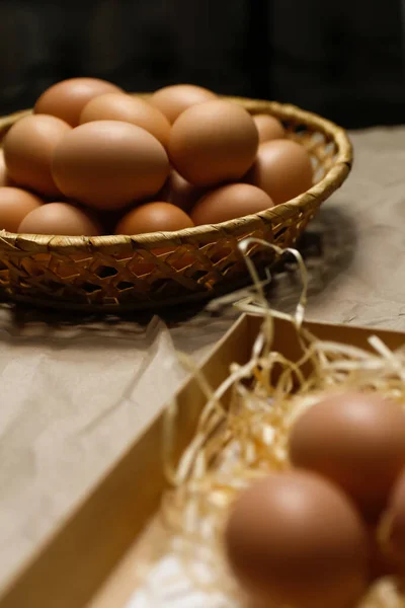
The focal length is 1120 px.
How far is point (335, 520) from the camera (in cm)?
36.6
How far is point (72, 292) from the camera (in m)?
0.54
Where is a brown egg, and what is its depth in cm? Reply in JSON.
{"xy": [109, 164], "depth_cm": 53.7}
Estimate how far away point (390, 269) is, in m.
0.59
